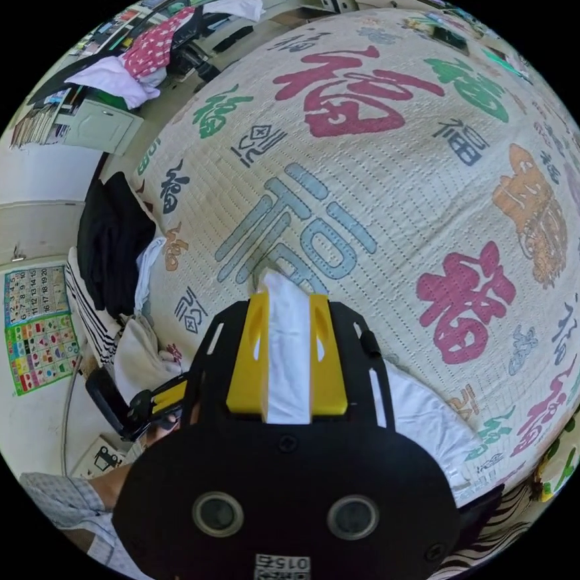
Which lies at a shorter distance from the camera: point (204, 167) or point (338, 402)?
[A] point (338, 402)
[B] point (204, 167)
A

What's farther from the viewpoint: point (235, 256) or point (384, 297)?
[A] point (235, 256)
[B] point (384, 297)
A

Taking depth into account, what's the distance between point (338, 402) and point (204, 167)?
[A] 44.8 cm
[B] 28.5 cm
B

